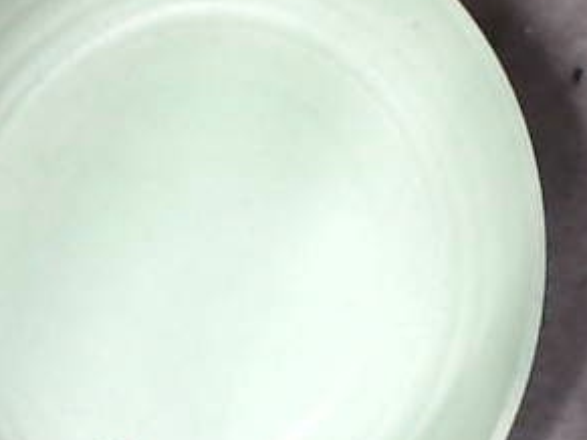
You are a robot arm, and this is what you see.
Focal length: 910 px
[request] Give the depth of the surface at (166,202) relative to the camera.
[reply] ~10.3 inches
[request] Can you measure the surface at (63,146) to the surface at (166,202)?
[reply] ~1.5 inches
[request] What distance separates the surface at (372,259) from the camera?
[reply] ~9.4 inches
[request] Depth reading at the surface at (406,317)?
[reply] ~9.2 inches
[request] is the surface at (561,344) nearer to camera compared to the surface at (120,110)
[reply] yep
